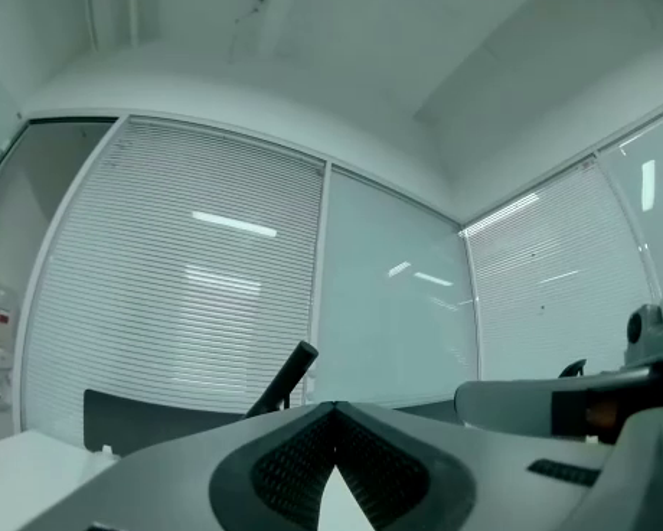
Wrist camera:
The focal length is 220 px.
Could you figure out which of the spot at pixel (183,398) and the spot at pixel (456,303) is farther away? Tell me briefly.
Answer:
It's the spot at pixel (456,303).
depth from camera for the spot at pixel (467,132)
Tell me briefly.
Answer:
It's roughly 179 cm from the lens.
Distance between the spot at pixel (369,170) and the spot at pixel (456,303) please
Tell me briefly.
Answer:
I get 109 cm.
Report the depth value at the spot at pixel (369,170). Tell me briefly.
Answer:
Maybe 144 cm.
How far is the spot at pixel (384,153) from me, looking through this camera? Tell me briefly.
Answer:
Approximately 159 cm.
